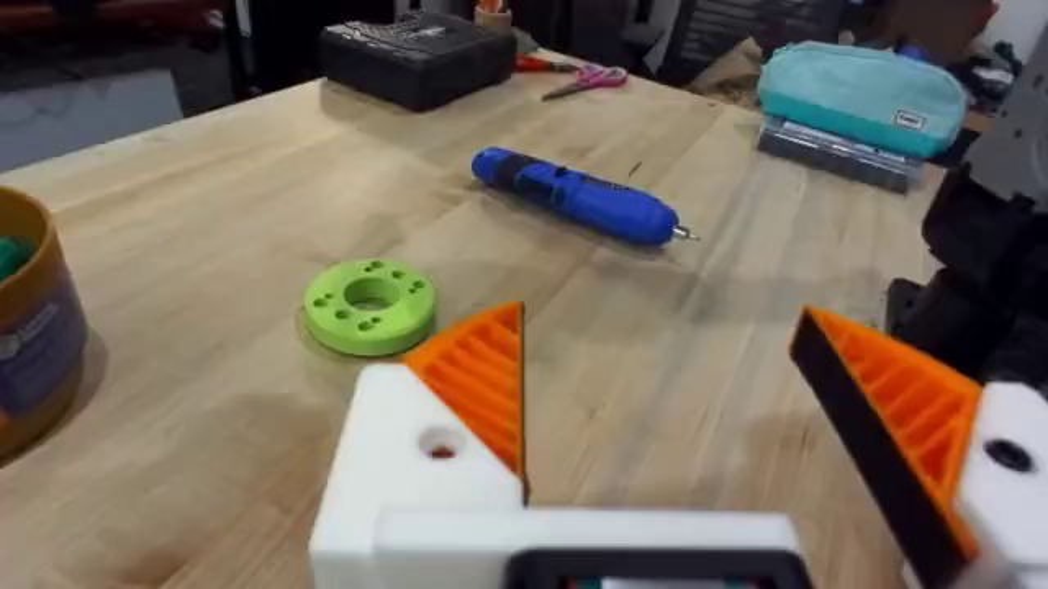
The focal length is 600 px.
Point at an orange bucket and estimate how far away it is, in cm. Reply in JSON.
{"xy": [41, 313], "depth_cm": 28.2}
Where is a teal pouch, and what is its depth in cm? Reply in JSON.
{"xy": [860, 92], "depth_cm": 73.7}
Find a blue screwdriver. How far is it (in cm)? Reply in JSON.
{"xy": [616, 210], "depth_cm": 52.5}
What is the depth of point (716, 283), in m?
0.513
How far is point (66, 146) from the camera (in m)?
1.310
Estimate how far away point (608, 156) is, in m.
0.699
